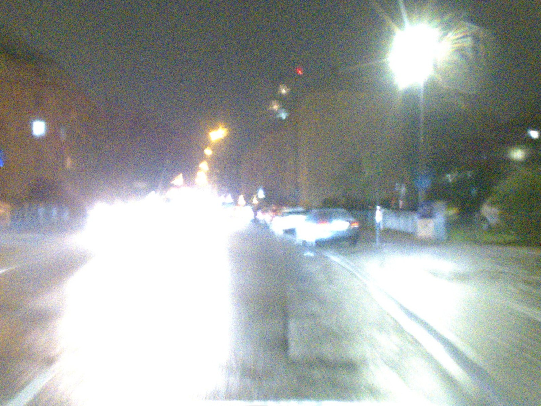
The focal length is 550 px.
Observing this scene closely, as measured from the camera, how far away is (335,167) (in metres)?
68.7

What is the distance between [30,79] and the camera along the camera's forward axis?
194 ft

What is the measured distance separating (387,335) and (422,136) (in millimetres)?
20058

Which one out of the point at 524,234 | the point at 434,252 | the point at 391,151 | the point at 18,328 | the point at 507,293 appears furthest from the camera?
the point at 391,151

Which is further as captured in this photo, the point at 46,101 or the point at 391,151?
the point at 391,151

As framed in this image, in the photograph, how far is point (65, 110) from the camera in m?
63.3

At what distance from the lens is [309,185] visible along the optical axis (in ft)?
225

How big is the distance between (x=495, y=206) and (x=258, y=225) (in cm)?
2943

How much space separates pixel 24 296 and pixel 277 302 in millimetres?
4263

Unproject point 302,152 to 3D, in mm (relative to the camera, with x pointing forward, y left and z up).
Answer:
(72544, -4242, 6333)

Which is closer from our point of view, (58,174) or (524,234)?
(524,234)

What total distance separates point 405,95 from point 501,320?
65.3 metres

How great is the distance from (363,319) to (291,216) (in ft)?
82.1

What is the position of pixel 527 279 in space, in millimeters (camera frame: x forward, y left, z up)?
(12351, -5732, -1636)

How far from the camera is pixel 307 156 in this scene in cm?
6849

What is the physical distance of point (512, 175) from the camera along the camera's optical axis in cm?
2159

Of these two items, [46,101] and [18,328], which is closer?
[18,328]

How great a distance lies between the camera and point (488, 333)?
6.66m

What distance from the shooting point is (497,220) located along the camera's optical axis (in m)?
20.3

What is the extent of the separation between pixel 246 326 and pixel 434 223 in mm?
17599

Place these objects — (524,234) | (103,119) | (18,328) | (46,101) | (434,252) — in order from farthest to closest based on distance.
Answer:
(46,101) → (103,119) → (524,234) → (434,252) → (18,328)

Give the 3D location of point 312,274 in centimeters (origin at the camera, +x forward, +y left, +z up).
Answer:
(1294, -100, -160)

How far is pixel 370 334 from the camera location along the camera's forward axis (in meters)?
6.64
